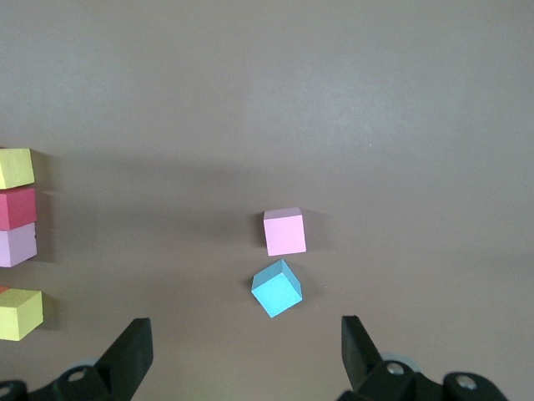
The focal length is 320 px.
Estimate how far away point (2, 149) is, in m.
0.498
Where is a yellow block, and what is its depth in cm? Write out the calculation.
Position in the image: (21, 305)
Opposite edges: (21, 290), (21, 338)
Span in pixels = 338 - 290 = 48 px
True span ≈ 8.4 cm
Depth = focal length * true span / span in pixels = 320 * 8.4 / 48 = 56.0 cm
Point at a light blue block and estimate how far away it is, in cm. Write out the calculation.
Position in the image: (277, 290)
Opposite edges: (264, 269), (288, 308)
Span in pixels = sqrt((288 - 264)^2 + (308 - 269)^2) = 46 px
True span ≈ 7.7 cm
Depth = focal length * true span / span in pixels = 320 * 7.7 / 46 = 53.6 cm
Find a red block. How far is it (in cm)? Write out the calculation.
Position in the image: (17, 200)
Opposite edges: (18, 187), (18, 226)
Span in pixels = 226 - 187 = 39 px
True span ≈ 6.5 cm
Depth = focal length * true span / span in pixels = 320 * 6.5 / 39 = 53.3 cm
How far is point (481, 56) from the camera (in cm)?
49.5
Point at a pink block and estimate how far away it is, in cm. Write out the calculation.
Position in the image: (284, 225)
Opposite edges: (266, 234), (303, 229)
Span in pixels = sqrt((303 - 266)^2 + (234 - 229)^2) = 37 px
True span ≈ 5.7 cm
Depth = focal length * true span / span in pixels = 320 * 5.7 / 37 = 49.3 cm
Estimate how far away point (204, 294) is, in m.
0.589
